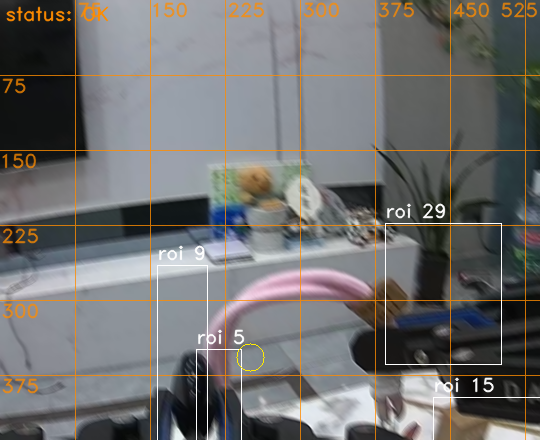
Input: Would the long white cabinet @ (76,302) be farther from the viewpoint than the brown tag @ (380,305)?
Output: yes
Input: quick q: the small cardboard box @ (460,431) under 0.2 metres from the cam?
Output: no
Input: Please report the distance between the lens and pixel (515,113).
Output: Somewhere near 2.07 metres.
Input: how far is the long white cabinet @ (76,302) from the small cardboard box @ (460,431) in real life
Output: approx 1.16 metres
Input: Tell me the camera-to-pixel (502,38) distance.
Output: Its depth is about 1.94 metres.
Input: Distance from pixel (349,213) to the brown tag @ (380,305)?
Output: About 1.60 metres apart.
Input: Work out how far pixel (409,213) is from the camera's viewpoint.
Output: Roughly 1.90 metres from the viewpoint.
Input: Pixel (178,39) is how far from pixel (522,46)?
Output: It comes to 1.81 metres.
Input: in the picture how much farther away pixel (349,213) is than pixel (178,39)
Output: Pixel (349,213) is 0.30 metres farther back.
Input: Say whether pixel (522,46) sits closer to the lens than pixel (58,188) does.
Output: no
